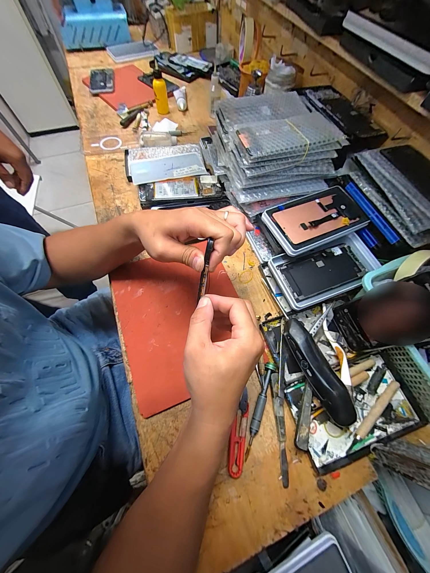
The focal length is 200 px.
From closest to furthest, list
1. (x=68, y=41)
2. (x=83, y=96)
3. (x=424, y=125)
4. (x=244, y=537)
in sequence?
1. (x=244, y=537)
2. (x=424, y=125)
3. (x=83, y=96)
4. (x=68, y=41)

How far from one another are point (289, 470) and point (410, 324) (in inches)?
9.66

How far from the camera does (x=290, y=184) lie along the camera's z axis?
0.389m

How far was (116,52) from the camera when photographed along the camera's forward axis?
0.684 meters

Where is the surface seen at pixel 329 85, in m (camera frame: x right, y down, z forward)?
(0.254, -0.447, 0.444)

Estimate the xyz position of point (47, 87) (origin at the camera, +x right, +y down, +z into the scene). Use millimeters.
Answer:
(-1032, -1230, 1237)

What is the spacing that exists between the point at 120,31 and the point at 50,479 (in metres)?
1.203

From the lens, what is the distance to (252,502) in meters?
0.250

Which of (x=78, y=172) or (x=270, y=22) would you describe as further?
(x=78, y=172)

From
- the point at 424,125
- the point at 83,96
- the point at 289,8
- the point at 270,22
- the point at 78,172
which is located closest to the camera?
the point at 424,125

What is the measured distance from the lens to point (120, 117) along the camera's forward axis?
563mm

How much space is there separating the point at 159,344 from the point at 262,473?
0.222 meters

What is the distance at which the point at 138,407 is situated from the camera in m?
0.281

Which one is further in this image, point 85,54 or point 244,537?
point 85,54

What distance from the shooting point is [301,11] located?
1.311 feet

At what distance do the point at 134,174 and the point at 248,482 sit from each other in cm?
58.7

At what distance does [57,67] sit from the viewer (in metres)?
1.327

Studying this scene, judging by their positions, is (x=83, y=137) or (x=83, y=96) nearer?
(x=83, y=137)

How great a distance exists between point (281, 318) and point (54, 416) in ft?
1.134

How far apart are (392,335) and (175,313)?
0.317 meters

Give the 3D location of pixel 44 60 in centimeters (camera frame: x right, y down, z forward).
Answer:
(-98.8, -130.8, 115.9)

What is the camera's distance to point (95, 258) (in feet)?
1.037

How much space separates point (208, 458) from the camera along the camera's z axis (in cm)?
18.1
